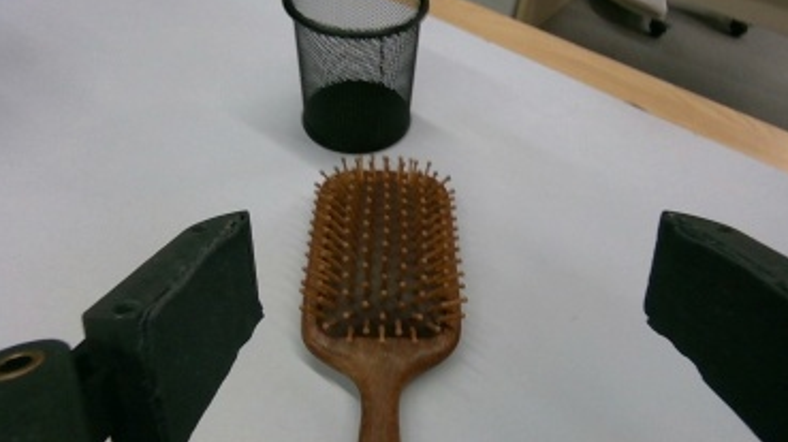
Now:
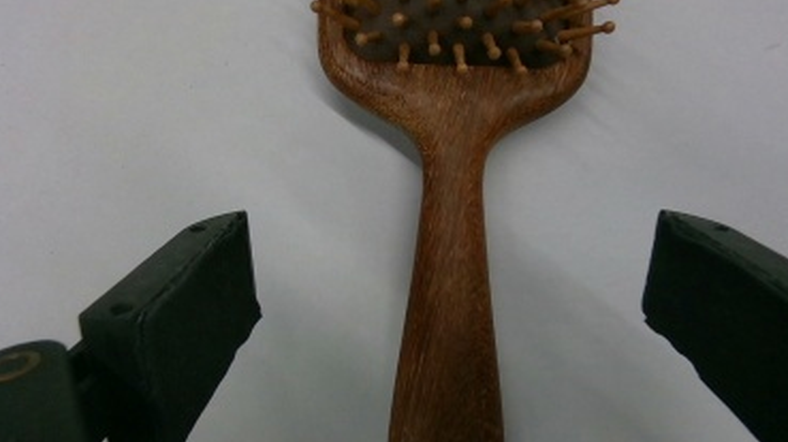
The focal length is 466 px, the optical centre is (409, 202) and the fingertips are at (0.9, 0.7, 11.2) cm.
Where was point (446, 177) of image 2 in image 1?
[375, 406]
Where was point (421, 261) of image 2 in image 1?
out of view
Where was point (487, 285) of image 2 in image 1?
out of view
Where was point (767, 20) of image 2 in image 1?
[567, 302]
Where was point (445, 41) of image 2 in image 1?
[373, 324]
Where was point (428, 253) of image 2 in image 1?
out of view
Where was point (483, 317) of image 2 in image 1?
out of view
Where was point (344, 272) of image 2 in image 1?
out of view
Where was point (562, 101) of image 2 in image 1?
[446, 356]
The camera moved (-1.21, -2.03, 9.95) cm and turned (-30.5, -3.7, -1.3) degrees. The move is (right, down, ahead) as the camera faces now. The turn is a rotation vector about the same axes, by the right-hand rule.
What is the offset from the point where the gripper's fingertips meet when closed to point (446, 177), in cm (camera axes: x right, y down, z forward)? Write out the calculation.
Same point in image 1: (375, 406)
Lens distortion: small
Corrected for the turn = (375, 406) rotated by (30.5, 3.7, 1.3) degrees = (406, 145)
Parallax in x = 406 - 446 = -40 px
Pixels from centre = 406 - 409 = -3 px
Depth = (focal length * move right - pixels from centre * move ahead) / parallax = (466 * (-1.21) - (-3) * 9.95) / (-40) = (-563.86 - (-29.85)) / (-40) = -534.01 / (-40) = 13.4 cm
Right of the camera = (x - centre x) * depth / focal length = (446 - 409) * 13.4 / 466 = 1.1 cm
Down from the camera = (y - centre y) * depth / focal length = (177 - 202) * 13.4 / 466 = -0.7 cm
Offset = (right, down, depth) - fingertips = (1.1, -0.7, 13.4) - (0.9, 0.7, 11.2) = (0.2, -1.4, 2.2) cm
If I closed now, would that point be between the fingertips? no
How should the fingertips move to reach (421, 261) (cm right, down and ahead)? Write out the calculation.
Same point in image 1: out of view, so can't triangulate
Estimated depth: about 12.5 cm
Right of the camera = (x - centre x) * depth / focal length = (421 - 409) * 12.5 / 466 = 0.3 cm
Down from the camera = (y - centre y) * depth / focal length = (261 - 202) * 12.5 / 466 = 1.6 cm
Offset = (right, down, depth) - fingertips = (0.3, 1.6, 12.5) - (0.9, 0.7, 11.2) = (-0.6, 0.9, 1.3) cm
If I closed now, would that point be between the fingertips? maybe
